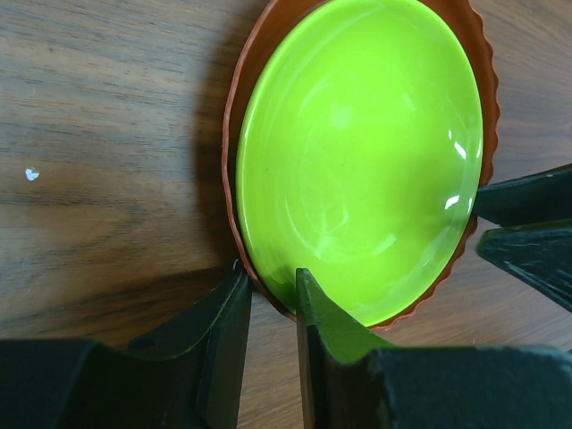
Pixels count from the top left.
Locate a lime plate and estimate the distance from the camera (cm).
Answer: (x=357, y=152), 16.1 centimeters
How far back from the lens is the surface at (x=417, y=205), in cm?
Answer: 18.7 centimeters or so.
How far is it from the surface at (x=21, y=38) over to the surface at (x=19, y=136), in cm?
Answer: approx 2.7 centimeters
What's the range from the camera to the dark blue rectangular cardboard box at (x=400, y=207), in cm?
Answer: I don't see the dark blue rectangular cardboard box anywhere in the frame.
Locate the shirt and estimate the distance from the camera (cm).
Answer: I can't see the shirt here.
